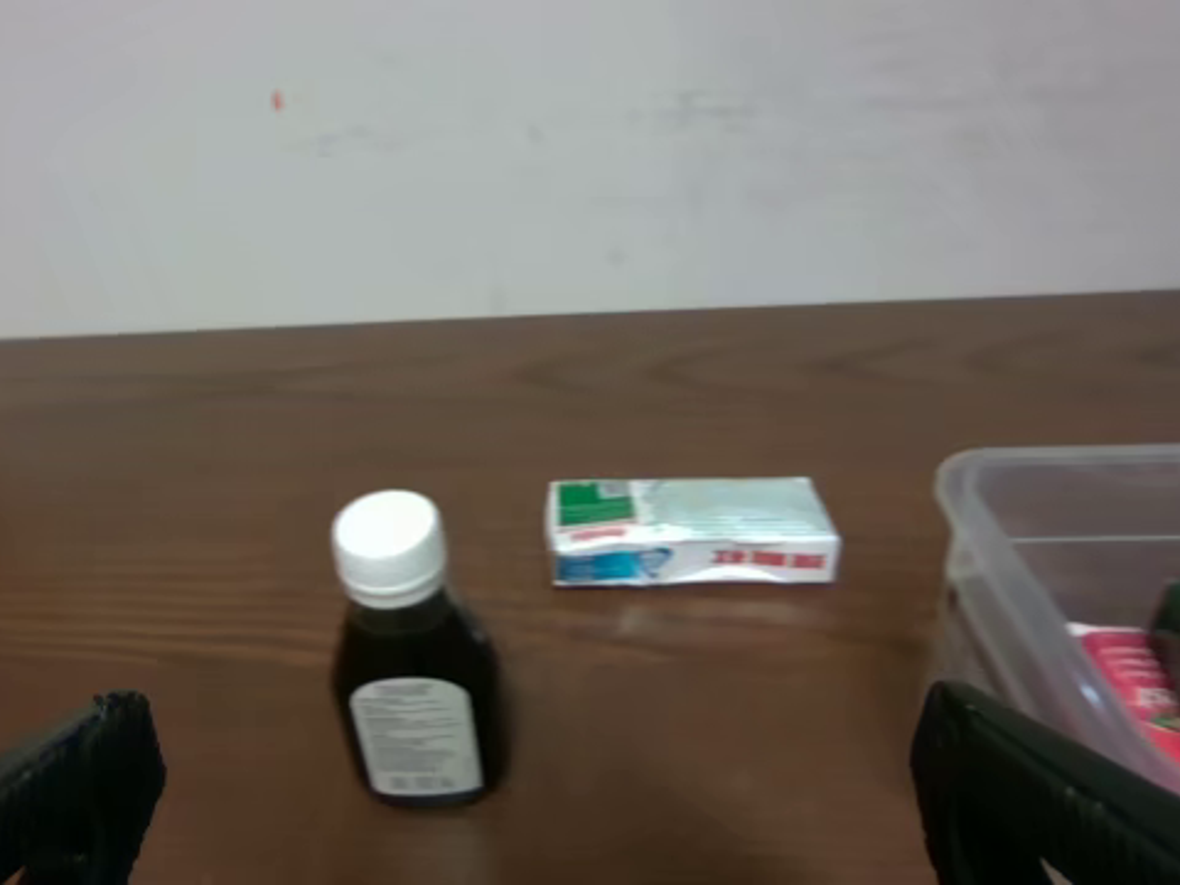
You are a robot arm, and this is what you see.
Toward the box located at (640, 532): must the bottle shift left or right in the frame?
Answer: right
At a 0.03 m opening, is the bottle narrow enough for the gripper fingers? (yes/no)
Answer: No.
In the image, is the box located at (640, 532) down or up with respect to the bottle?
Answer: up
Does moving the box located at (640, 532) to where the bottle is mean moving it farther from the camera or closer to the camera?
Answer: closer
